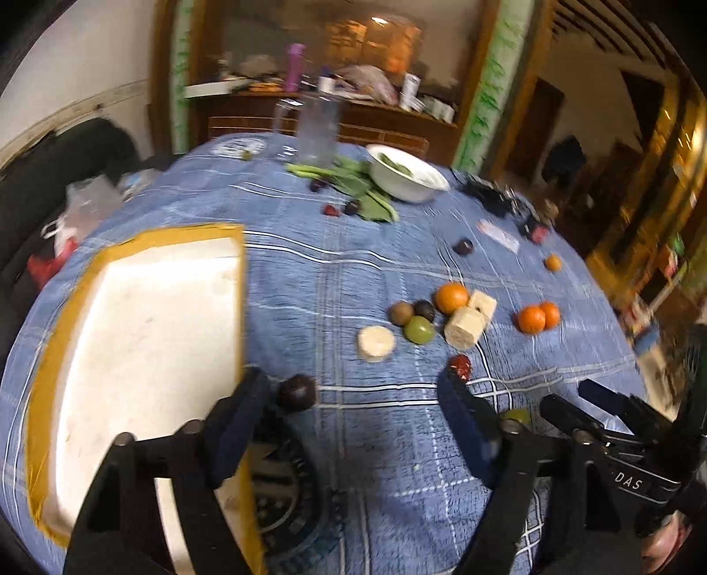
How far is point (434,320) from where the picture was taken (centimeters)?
Roughly 26.5 centimeters
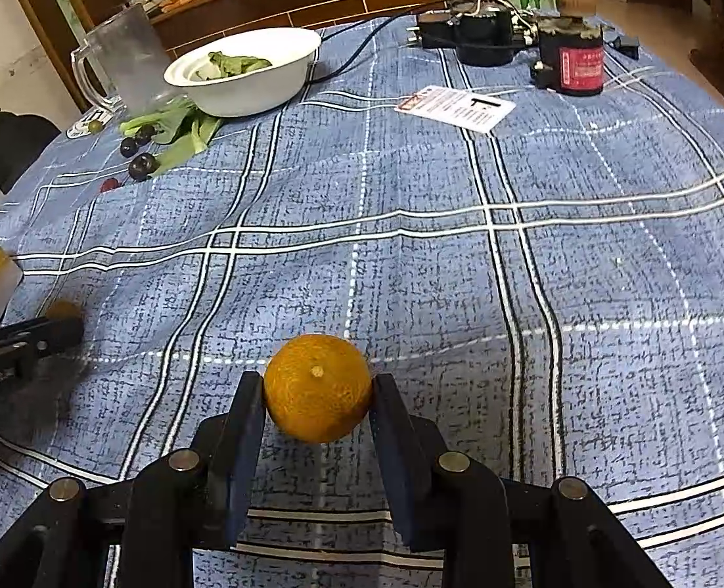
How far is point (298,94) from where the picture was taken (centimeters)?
Roughly 34.8 centimeters
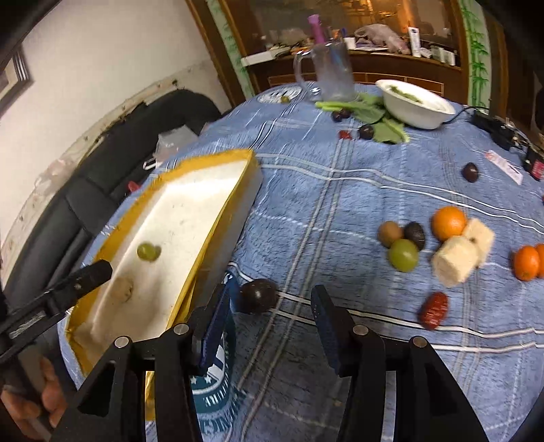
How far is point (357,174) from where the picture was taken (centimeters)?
Roughly 21.4 centimeters
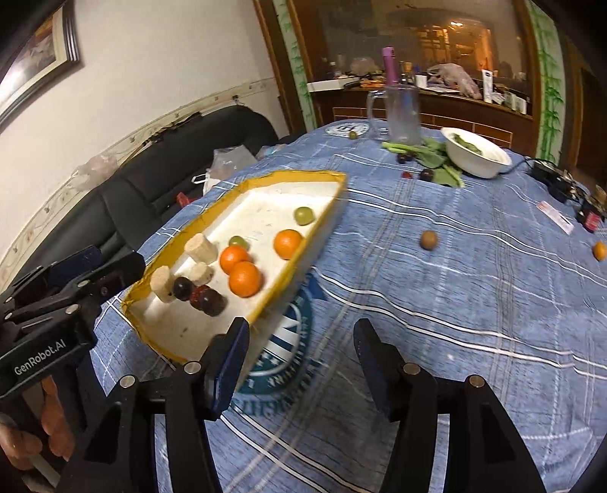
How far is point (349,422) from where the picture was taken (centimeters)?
Roughly 12.7 centimeters
